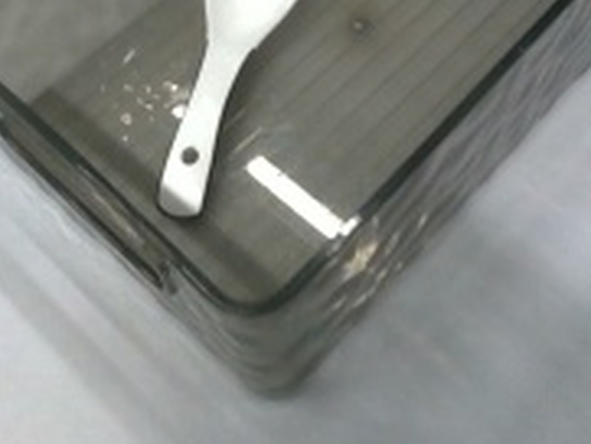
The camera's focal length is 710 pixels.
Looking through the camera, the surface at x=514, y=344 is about 21.6 cm away.
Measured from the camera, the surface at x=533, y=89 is 21.2 cm away.
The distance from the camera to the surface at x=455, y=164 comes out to 19.4 cm.
